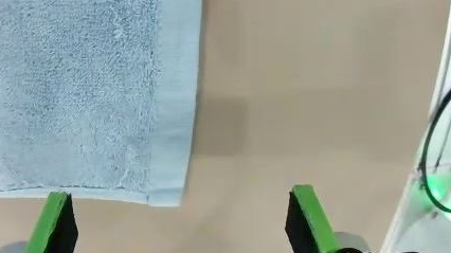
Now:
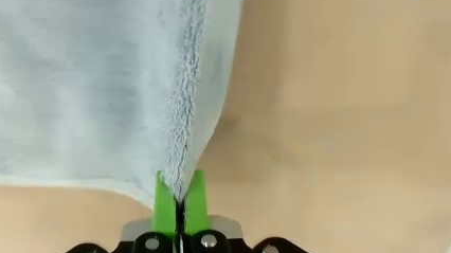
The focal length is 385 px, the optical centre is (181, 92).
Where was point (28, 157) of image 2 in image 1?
out of view
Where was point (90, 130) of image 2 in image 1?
[5, 140]
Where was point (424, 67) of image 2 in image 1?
[346, 70]
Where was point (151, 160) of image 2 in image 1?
[67, 168]
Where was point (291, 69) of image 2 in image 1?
[203, 76]
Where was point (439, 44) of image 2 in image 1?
[364, 47]
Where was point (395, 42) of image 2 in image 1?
[314, 47]
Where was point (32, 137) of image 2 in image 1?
out of view
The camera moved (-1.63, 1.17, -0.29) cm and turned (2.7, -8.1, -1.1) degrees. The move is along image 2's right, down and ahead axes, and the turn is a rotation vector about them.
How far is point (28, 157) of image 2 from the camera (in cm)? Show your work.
Match in image 1: out of view, so can't triangulate
Depth ≈ 19.5 cm
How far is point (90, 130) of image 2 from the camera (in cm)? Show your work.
Match in image 1: (5, 140)
Lens distortion: too large to triangulate
Depth ≈ 18.6 cm
